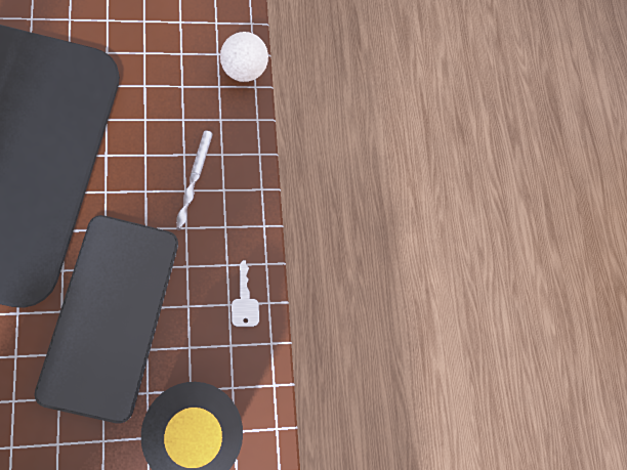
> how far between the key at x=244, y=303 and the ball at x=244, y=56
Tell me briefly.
Around 19.6 cm, point to point.
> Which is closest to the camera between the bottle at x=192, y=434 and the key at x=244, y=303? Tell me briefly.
Pretty sure it's the bottle.
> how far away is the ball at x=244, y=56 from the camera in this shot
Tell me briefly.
Estimated at 48.7 cm.
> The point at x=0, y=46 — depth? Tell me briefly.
The point at x=0, y=46 sits about 47.7 cm away.
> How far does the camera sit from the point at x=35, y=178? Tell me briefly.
The depth is 45.5 cm.
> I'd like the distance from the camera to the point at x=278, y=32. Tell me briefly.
The depth is 128.2 cm.
